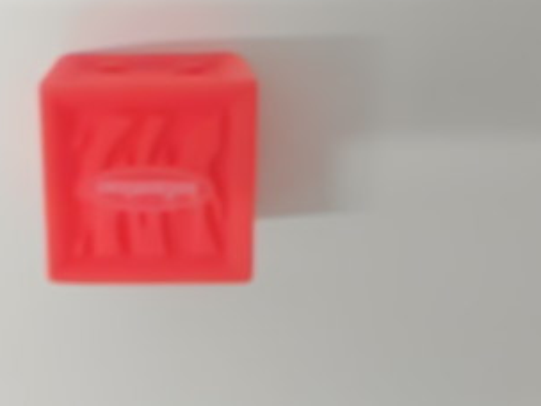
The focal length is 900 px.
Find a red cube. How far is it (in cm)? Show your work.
Pixel: (146, 134)
Endpoints: (45, 168), (255, 168)
Span in pixels = 255 - 45 = 210 px
Real span ≈ 5.3 cm
Depth = focal length * real span / span in pixels = 900 * 5.3 / 210 = 22.7 cm
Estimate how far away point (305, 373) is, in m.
0.297
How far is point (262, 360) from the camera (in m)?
0.295
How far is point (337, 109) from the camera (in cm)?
27.2
